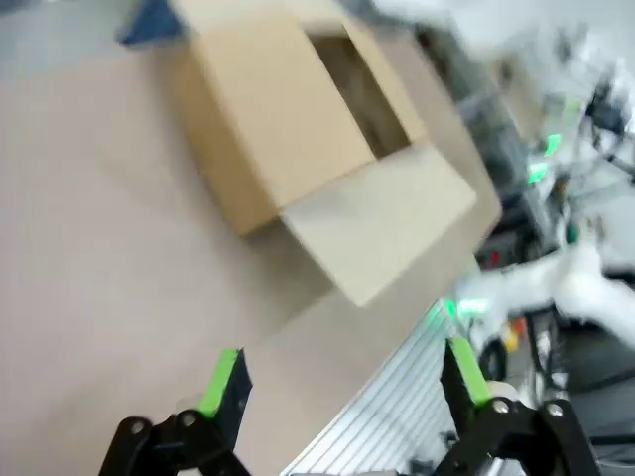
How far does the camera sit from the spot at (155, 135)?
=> Approximately 40.4 centimetres
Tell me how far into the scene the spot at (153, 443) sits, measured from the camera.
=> Approximately 8.5 centimetres
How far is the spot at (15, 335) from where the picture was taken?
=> Approximately 26.2 centimetres
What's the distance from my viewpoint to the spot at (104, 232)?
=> Approximately 34.6 centimetres
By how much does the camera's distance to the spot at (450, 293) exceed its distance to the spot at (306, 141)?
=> Approximately 51.6 centimetres
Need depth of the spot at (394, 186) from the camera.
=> Approximately 47.9 centimetres
